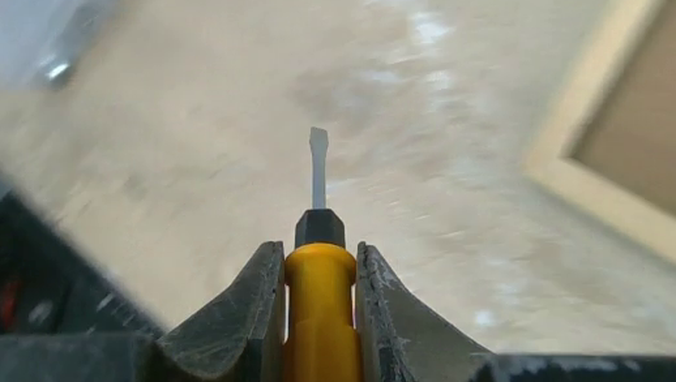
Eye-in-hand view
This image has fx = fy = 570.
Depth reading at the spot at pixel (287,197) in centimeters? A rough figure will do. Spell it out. thirty-three centimetres
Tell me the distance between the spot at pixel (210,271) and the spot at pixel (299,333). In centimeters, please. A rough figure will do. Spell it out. twenty-six centimetres
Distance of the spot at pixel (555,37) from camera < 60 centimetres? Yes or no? yes
